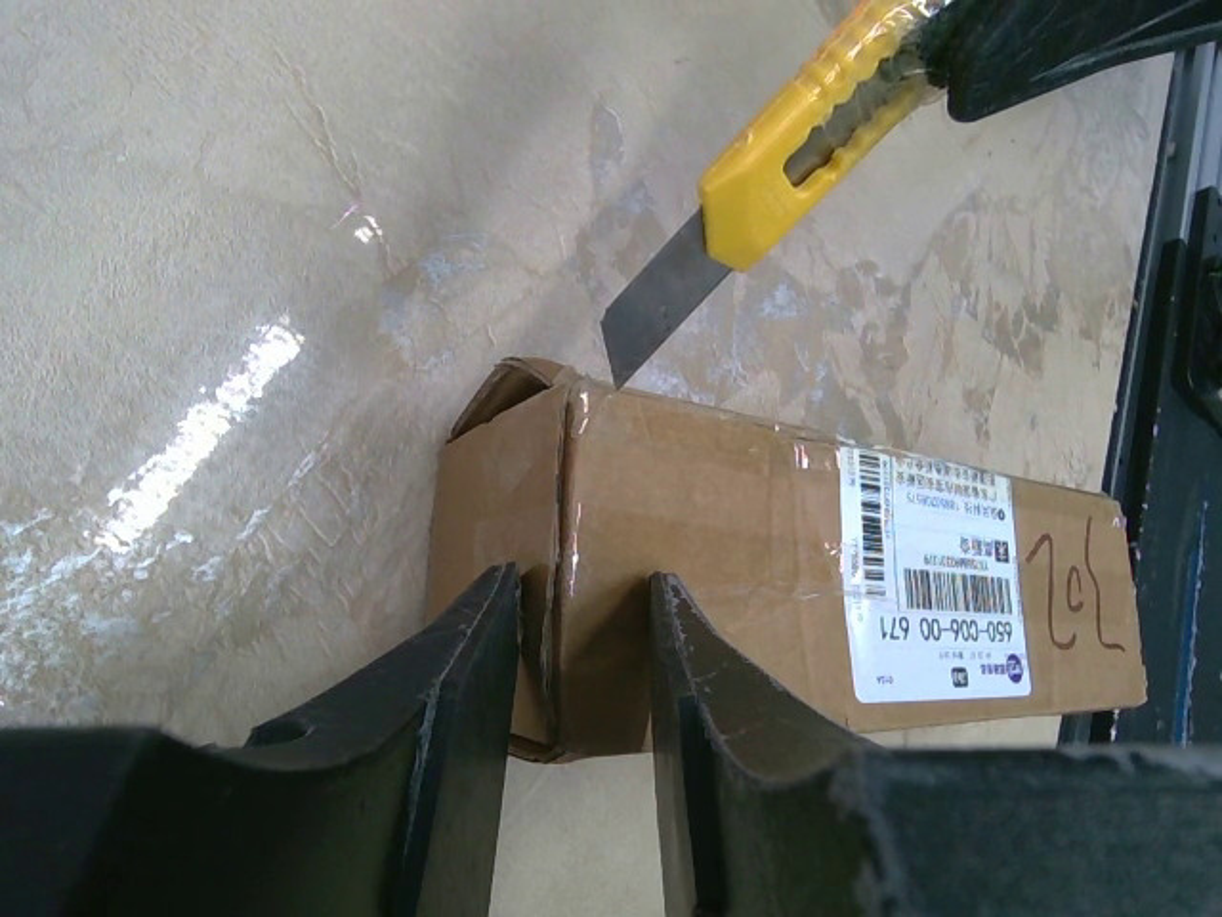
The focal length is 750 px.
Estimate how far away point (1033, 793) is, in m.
0.032
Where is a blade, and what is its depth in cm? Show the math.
Pixel: (676, 281)
Edges: (635, 277), (682, 321)
Apparent span = √((682 − 635)² + (321 − 277)²) = 64 px
Actual span ≈ 1.2 cm
Distance = focal length × actual span / apparent span = 750 × 1.2 / 64 = 14.1 cm
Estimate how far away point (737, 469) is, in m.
0.166
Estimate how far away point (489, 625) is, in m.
0.111
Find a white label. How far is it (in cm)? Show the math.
Pixel: (927, 564)
Edges: (927, 458), (940, 701)
Apparent span = √((940 − 927)² + (701 − 458)²) = 243 px
Actual span ≈ 6.4 cm
Distance = focal length × actual span / apparent span = 750 × 6.4 / 243 = 19.8 cm
